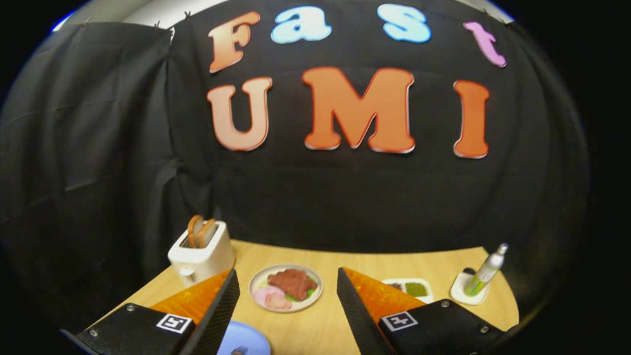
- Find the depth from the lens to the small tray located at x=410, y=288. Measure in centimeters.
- Roughly 44.5 cm
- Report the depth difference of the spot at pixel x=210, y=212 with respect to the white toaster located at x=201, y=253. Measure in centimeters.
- Roughly 59.2 cm
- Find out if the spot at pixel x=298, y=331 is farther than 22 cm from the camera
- Yes
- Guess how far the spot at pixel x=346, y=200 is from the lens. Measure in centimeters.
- Roughly 72.5 cm
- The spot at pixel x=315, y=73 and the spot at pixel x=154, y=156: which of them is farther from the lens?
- The spot at pixel x=154, y=156
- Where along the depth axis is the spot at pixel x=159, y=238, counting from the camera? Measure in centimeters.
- Roughly 75.0 cm
